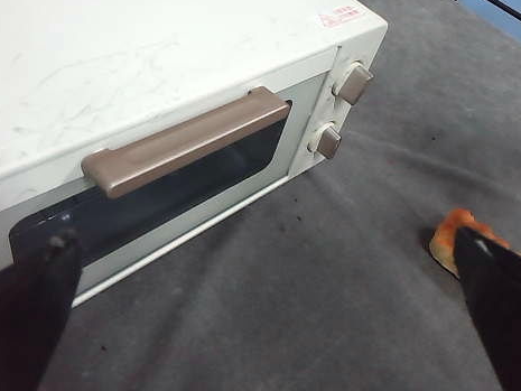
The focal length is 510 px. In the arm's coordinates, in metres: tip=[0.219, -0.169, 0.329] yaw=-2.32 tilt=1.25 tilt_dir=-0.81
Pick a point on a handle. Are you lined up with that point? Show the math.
Handle: pixel (187, 142)
Where the gripper would land if it went straight down: below the picture
Error right in the picture ~ -0.030 m
Error up in the picture ~ 0.144 m
Picture right, in the arm's axes = (cos(yaw), sin(yaw)) = (cos(-2.32), sin(-2.32)) = (-0.681, -0.732)
Picture up, in the arm's axes = (-sin(yaw), cos(yaw)) = (0.732, -0.681)
Move = error right * picture right + error up * picture up = -0.030 * (-0.681, -0.732) + 0.144 * (0.732, -0.681) = (0.126, -0.076) m
Target = tip + move = (0.219, -0.169) + (0.126, -0.076) = (0.345, -0.245) m
Length of the move = sqrt(0.126**2 + (-0.076)**2) = 0.147 m
Lined up (within 0.02 m)? 0.147 >= 0.02, so no
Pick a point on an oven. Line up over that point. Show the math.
Oven: pixel (104, 45)
Where the gripper would land if it went straight down: below the picture
Error right in the picture ~ -0.091 m
Error up in the picture ~ 0.202 m
Picture right, in the arm's axes = (cos(yaw), sin(yaw)) = (cos(-2.32), sin(-2.32)) = (-0.681, -0.732)
Picture up, in the arm's axes = (-sin(yaw), cos(yaw)) = (0.732, -0.681)
Move = error right * picture right + error up * picture up = -0.091 * (-0.681, -0.732) + 0.202 * (0.732, -0.681) = (0.210, -0.071) m
Target = tip + move = (0.219, -0.169) + (0.210, -0.071) = (0.429, -0.240) m
Length of the move = sqrt(0.210**2 + (-0.071)**2) = 0.222 m
Lined up already (within 0.02 m)? 0.222 >= 0.02, so no
